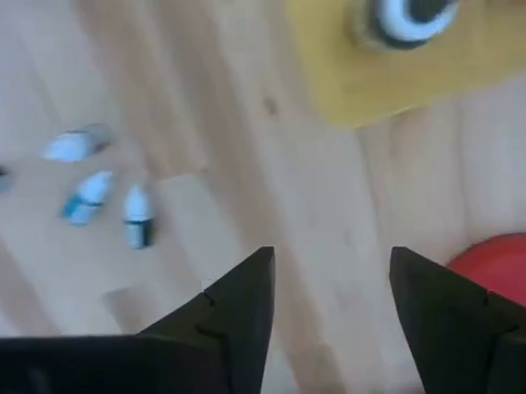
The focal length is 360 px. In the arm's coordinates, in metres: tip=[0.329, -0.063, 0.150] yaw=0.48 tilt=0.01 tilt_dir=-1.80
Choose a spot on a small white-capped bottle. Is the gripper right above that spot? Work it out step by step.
Small white-capped bottle: at (84, 203)
Where the gripper would land: (315, 145)
Offset right in the image ≈ -0.166 m
Offset up in the image ≈ -0.037 m
Image right, in the arm's axes = (cos(yaw), sin(yaw)) = (cos(0.48), sin(0.48)) = (0.887, 0.462)
Image up, in the arm's axes = (-sin(yaw), cos(yaw)) = (-0.462, 0.887)
Move = offset right * image right + offset up * image up = -0.166 * (0.887, 0.462) + (-0.037) * (-0.462, 0.887) = (-0.130, -0.110) m
Goal = tip + move = (0.329, -0.063) + (-0.130, -0.110) = (0.199, -0.173) m
Distance to move = sqrt((-0.130)^2 + (-0.110)^2) = 0.170 m
Lined up (within 0.02 m)? 0.170 >= 0.02, so no
